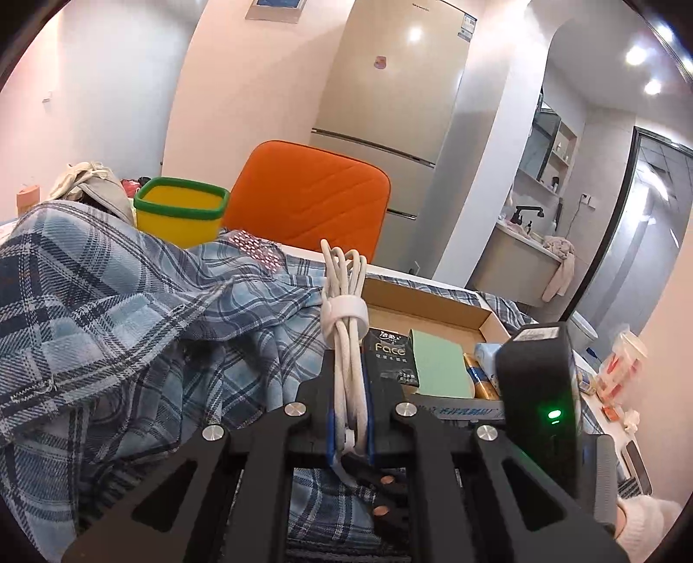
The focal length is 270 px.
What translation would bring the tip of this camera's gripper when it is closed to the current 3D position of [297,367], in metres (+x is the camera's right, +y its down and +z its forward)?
(-0.046, 0.040, 0.116)

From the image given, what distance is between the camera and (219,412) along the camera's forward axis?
6.39 inches

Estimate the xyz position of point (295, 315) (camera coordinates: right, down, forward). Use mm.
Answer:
(-60, 31, 311)

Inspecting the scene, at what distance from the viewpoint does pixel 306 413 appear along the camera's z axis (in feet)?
0.245

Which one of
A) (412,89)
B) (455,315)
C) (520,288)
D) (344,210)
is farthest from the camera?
(520,288)

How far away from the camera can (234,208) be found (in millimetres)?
558

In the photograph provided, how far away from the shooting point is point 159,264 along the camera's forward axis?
0.160 meters

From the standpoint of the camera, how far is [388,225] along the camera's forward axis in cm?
110.3

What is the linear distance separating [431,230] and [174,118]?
1.699 m

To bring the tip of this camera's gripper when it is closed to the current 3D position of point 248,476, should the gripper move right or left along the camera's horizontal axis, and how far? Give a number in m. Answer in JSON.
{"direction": "left", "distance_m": 0.022}

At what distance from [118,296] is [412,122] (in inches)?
42.75

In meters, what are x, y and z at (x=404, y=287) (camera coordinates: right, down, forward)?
(0.081, -0.002, 0.360)

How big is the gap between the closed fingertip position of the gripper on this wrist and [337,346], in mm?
29

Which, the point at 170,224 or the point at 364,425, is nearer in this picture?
the point at 364,425

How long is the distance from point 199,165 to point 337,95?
0.980 m

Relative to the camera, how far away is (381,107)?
835 mm

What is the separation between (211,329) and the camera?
18.0 cm

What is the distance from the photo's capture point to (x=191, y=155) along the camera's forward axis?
1254 mm

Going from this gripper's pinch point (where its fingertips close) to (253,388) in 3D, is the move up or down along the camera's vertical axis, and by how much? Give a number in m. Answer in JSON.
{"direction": "down", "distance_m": 0.051}

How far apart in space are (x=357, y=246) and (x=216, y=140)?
131.3 centimetres

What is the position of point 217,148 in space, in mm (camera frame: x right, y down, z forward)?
(-744, -818, 1264)

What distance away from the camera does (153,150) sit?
7.157 feet

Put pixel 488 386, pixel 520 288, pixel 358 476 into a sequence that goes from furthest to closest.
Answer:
pixel 520 288 > pixel 488 386 > pixel 358 476

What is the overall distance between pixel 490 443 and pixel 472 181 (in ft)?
4.306

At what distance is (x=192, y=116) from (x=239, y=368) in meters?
1.617

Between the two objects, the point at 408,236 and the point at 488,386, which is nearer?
the point at 488,386

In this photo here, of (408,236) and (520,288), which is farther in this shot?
(520,288)
